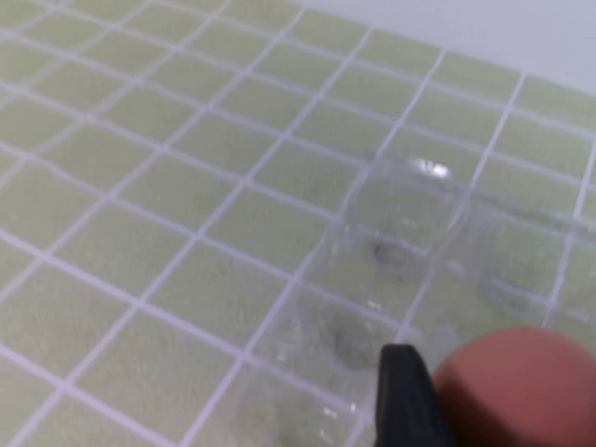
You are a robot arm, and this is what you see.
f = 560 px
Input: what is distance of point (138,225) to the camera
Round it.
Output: 10 inches
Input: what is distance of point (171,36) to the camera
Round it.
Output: 13 inches
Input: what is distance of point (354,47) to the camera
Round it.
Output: 13 inches
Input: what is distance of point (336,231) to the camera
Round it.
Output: 10 inches
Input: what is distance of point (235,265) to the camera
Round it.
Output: 9 inches
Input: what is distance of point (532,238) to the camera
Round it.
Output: 10 inches
